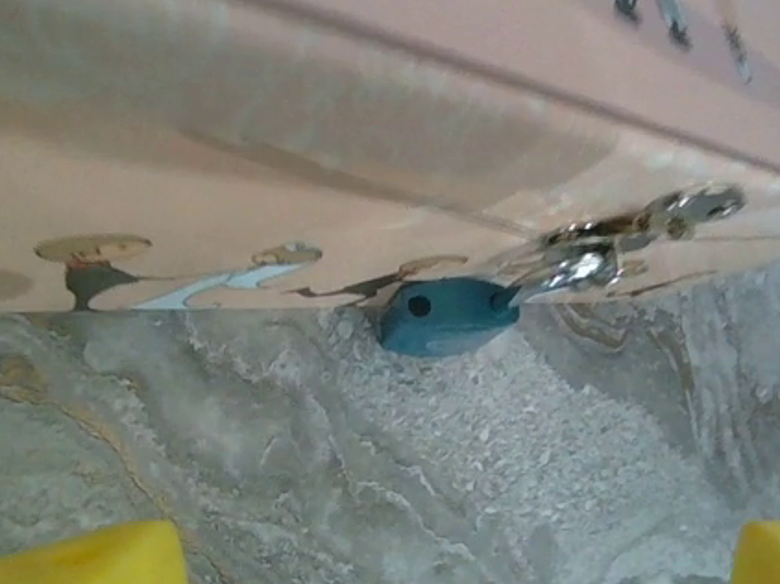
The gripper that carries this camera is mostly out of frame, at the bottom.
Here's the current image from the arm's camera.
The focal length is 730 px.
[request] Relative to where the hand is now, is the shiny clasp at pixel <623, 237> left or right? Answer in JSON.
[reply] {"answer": "right"}
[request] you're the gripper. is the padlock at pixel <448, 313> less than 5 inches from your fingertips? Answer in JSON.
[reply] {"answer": true}
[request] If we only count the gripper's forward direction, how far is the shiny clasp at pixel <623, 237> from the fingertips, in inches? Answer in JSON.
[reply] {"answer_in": 2.1}
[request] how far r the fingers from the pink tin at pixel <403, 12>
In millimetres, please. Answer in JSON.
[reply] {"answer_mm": 66}
